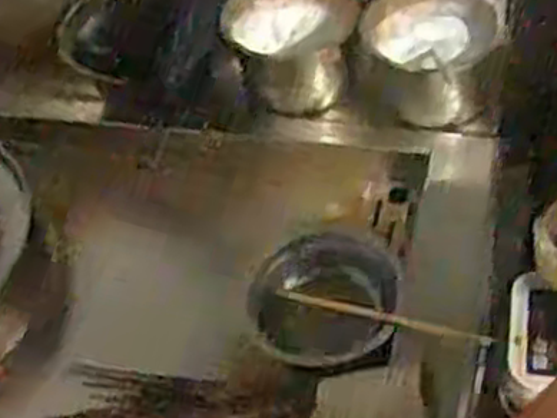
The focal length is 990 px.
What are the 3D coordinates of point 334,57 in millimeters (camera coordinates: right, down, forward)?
(54, -146, 951)

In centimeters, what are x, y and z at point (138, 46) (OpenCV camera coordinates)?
(-13.7, -16.0, 98.9)

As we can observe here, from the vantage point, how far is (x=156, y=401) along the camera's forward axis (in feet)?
2.612

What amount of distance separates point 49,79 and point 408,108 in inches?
16.30

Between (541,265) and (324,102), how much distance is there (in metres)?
0.278

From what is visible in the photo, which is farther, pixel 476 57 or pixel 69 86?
pixel 69 86

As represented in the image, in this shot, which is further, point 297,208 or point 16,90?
point 16,90

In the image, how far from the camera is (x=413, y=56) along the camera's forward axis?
941 mm

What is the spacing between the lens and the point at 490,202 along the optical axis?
3.171ft

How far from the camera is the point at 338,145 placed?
0.968 meters

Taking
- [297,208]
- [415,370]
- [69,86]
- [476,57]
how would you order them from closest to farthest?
[415,370]
[476,57]
[297,208]
[69,86]

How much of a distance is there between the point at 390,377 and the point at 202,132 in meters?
0.352

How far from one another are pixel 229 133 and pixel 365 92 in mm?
147

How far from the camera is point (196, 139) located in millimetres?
988

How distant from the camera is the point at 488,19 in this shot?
0.923m

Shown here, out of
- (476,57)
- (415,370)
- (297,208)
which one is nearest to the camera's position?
(415,370)

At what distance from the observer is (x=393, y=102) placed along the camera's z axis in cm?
92.9

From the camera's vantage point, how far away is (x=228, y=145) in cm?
98.5

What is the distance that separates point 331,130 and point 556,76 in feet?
0.727

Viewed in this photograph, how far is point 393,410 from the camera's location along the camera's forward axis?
0.759 m

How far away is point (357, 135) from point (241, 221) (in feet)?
0.487

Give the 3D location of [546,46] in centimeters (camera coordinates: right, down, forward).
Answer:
(24.5, -14.9, 88.5)

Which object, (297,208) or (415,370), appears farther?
(297,208)
